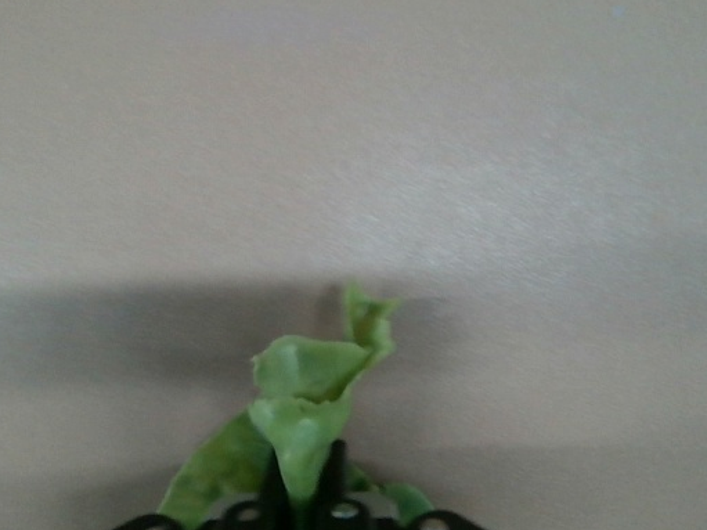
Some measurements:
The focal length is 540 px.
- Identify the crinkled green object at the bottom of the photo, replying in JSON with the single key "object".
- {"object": "lettuce leaf"}
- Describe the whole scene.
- A black gripper at the bottom of the view holds a crinkled, light green leaf that looks like lettuce. Behind it is a plain greyish-beige surface with a soft sheen and some blurry shadows.
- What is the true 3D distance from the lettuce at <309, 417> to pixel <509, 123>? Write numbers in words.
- ten centimetres
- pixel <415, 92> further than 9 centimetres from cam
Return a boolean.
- true
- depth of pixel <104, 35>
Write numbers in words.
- sixteen centimetres
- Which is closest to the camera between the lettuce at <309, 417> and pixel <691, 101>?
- the lettuce at <309, 417>
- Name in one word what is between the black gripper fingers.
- Lettuce
